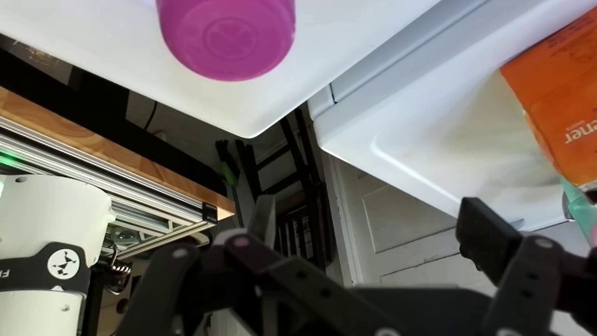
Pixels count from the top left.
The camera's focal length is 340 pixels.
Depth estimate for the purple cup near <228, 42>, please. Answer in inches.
Around 6.0 inches
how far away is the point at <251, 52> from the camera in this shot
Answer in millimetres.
Around 160 millimetres
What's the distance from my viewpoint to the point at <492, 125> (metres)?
Around 0.396 metres
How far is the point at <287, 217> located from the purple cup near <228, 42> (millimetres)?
Around 1497 millimetres
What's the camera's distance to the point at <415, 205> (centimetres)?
Around 130.3 centimetres
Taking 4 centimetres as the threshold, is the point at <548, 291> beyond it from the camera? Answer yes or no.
Yes
